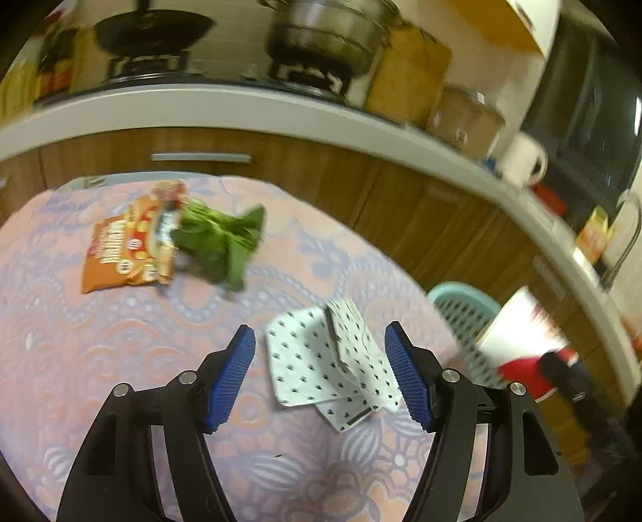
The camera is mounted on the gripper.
How far off is point <297, 196> from whoever took this picture? (in mm) Answer in a sentence. Answer: I'd say 401 millimeters.
How far off is point <136, 317> from whoever took this picture? (in mm) Answer in a sentence. Answer: I'd say 130 millimeters.
How far off is point <135, 150> from whoever took this picture? (in mm) Answer in a sentence. Answer: I'd say 240 millimeters.
How far off is point <164, 138> from whoever took this picture? (in mm) Answer in a sentence. Answer: I'd say 248 millimeters.
